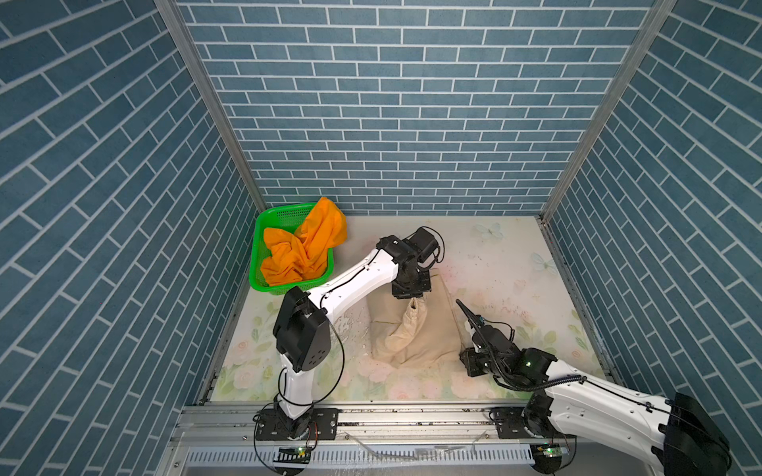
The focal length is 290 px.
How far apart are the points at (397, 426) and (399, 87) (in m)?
0.953
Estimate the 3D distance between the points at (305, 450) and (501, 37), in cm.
117.9
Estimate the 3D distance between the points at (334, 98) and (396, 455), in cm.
100.3
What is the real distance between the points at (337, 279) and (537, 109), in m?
0.847
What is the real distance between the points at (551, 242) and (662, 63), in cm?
66.1
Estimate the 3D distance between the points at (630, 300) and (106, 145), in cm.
130.7
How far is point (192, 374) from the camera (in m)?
0.814
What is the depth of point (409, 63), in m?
0.827
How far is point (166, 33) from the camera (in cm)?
73.9
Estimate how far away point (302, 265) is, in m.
0.986
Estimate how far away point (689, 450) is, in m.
0.411
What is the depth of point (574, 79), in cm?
86.7
